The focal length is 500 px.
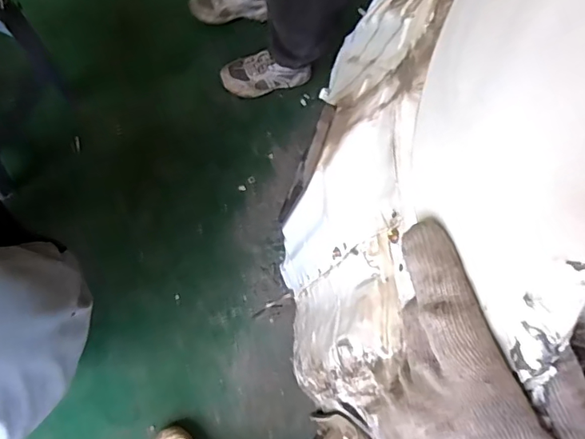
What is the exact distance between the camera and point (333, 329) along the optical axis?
56.8 cm

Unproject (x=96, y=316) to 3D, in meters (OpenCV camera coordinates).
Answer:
(-0.470, 0.231, 1.124)

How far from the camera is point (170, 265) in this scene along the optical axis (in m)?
1.225

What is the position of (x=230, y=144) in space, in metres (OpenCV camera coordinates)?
(-0.176, -0.206, 1.358)

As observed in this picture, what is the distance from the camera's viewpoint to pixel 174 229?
1.271m

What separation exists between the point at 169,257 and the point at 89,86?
51.3cm

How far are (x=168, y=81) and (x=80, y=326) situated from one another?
0.801m

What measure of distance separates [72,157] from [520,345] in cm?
123.7

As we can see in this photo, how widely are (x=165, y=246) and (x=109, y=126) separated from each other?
14.58 inches

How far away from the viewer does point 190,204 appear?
130.9 centimetres

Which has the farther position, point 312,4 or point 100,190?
point 100,190

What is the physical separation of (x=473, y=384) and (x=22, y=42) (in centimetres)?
113.5

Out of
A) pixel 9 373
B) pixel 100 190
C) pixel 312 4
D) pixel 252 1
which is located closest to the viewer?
pixel 9 373

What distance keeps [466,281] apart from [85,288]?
0.736 metres

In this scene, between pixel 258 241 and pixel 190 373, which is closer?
pixel 190 373

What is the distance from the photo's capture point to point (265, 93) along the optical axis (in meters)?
1.409

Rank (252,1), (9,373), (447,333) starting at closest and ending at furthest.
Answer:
(447,333), (9,373), (252,1)

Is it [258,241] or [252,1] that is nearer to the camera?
[258,241]

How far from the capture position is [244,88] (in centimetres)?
138.8

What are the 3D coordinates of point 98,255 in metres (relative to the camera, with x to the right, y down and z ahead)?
(-0.478, 0.088, 1.161)

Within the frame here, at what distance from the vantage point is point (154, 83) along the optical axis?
4.405 feet

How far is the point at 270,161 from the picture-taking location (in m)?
1.372

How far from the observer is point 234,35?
148.6 cm
